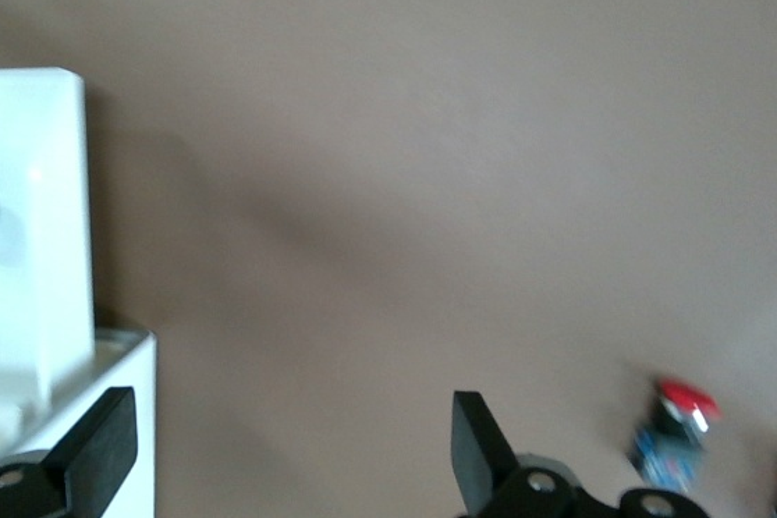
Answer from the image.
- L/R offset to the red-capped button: 287 millimetres to the right
